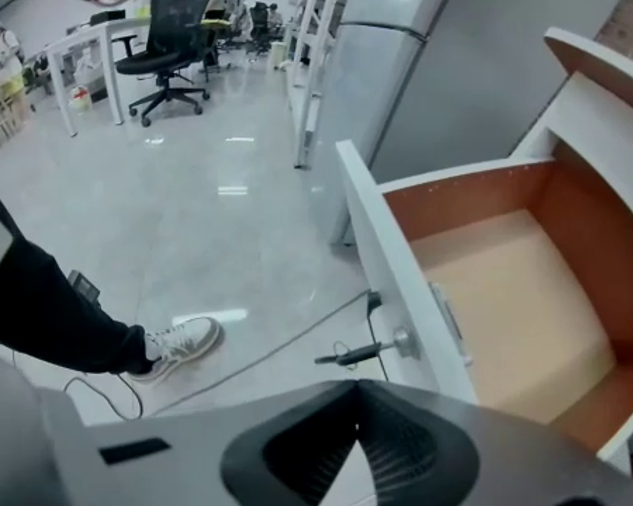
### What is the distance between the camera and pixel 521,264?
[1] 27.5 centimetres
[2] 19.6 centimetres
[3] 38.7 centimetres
[2] 19.6 centimetres

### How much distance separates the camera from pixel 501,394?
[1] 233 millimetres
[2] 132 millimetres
[2] 132 millimetres

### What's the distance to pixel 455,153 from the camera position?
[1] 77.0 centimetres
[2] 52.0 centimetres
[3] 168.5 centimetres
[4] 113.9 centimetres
[2] 52.0 centimetres

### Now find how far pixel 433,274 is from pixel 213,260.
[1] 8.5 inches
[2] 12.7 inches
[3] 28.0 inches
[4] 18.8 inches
[3] 28.0 inches

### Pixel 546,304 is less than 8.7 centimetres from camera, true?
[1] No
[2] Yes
[1] No

